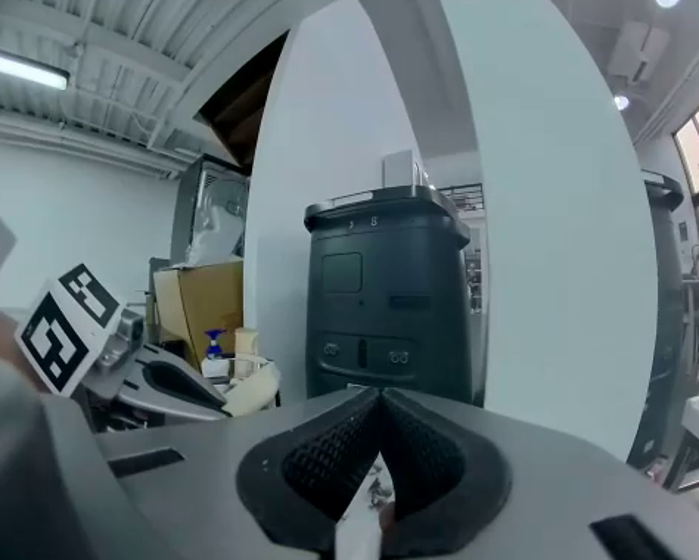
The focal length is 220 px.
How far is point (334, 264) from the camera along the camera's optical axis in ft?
2.443

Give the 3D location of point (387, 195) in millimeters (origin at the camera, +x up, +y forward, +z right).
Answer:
(240, 599, 102)

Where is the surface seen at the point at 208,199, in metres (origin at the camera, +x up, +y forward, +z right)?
(0.580, 1.484, -1.044)

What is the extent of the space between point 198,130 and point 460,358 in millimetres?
3095

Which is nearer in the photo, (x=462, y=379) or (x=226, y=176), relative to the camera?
(x=462, y=379)

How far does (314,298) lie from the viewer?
79.1 centimetres

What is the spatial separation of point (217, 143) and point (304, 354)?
2.736m

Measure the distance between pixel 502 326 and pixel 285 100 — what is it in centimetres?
124.7

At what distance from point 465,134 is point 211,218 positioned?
571.0 centimetres

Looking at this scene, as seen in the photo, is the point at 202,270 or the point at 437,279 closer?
the point at 437,279

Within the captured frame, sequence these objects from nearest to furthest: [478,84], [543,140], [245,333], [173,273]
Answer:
[543,140] → [478,84] → [245,333] → [173,273]

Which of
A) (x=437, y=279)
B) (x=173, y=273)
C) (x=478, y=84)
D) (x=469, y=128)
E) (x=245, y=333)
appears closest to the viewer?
(x=478, y=84)

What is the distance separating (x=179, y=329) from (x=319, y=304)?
0.586 metres

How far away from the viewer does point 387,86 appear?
203.7 centimetres

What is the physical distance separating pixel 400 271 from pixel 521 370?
0.450 meters

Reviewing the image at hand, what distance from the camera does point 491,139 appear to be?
0.708ft

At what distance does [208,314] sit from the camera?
2.632 ft

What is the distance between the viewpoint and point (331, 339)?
735 mm

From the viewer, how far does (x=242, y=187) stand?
172.6 centimetres

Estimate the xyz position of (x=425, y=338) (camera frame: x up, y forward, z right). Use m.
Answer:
(-0.164, 0.586, 0.210)

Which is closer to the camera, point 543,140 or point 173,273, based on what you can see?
point 543,140

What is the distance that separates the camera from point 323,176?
3.823ft

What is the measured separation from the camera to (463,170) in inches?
198.98
